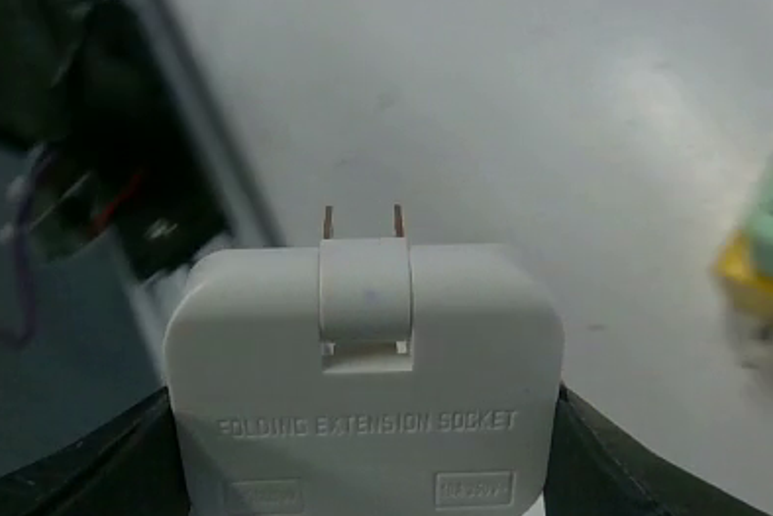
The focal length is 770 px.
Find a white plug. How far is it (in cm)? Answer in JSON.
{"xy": [365, 385], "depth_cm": 12.4}
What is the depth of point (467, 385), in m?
0.126
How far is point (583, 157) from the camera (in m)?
0.346
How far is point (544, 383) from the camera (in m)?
0.127
